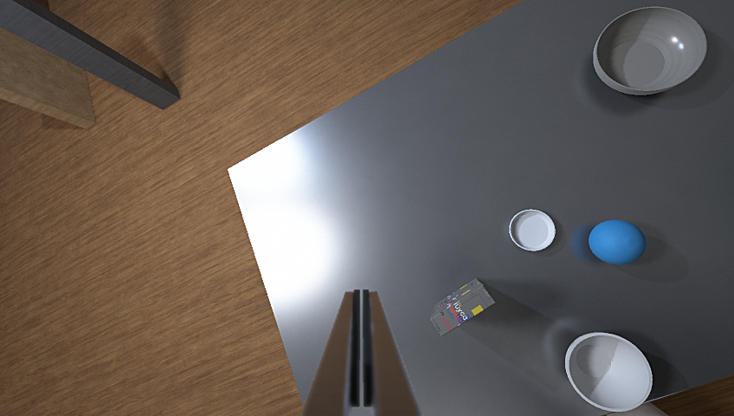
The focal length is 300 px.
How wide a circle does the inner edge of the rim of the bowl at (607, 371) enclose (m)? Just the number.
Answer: 0.080
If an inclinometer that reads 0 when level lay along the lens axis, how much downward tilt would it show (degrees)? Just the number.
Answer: 72
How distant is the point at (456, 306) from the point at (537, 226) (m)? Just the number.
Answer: 0.189
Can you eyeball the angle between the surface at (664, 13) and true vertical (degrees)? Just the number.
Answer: 9
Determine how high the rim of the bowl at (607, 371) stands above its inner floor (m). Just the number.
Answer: 0.039
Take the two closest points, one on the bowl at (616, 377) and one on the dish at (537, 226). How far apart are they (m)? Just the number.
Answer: 0.112
